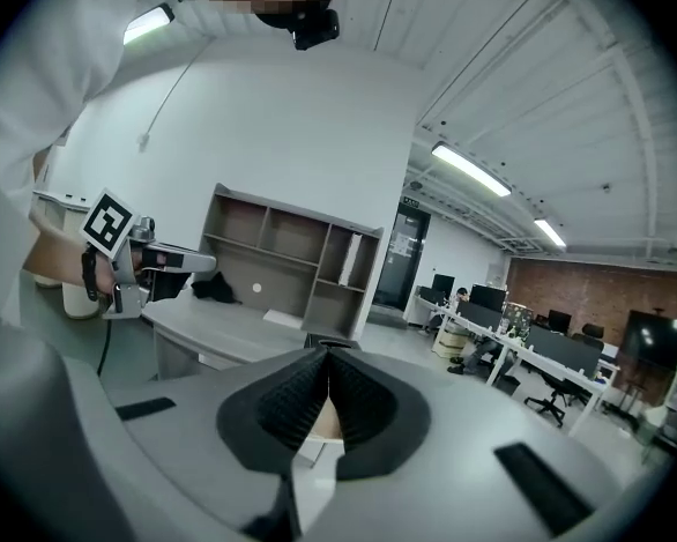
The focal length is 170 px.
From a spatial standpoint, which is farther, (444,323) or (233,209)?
(444,323)

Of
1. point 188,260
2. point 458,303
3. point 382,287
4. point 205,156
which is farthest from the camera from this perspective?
point 382,287

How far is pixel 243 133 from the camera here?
2.607 ft

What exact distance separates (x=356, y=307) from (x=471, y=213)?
4.050 meters

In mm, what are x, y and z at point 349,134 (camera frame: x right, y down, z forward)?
(73, -818, 879)

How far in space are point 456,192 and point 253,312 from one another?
3468mm

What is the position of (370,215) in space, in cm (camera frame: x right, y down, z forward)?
(18.2, -31.4, 95.2)

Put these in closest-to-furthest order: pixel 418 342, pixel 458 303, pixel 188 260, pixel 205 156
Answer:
pixel 188 260, pixel 205 156, pixel 458 303, pixel 418 342

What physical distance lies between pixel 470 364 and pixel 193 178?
12.562ft

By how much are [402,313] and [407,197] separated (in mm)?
2707

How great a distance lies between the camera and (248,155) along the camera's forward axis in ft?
2.692

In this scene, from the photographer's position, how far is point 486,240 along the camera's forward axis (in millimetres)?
4064

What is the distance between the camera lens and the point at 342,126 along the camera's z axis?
2.844 ft

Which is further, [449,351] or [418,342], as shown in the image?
[418,342]

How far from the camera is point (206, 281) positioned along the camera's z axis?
821 millimetres

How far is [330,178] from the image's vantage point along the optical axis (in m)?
0.899

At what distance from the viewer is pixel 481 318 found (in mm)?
2044

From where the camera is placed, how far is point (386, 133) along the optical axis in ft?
2.970

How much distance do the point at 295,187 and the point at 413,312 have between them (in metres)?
4.058

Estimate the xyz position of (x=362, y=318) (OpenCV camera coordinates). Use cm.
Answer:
(14.2, 28.2, 101.6)

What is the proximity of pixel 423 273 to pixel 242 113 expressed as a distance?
425.0 cm

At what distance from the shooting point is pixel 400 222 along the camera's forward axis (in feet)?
12.928

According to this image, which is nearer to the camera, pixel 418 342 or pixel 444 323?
pixel 444 323
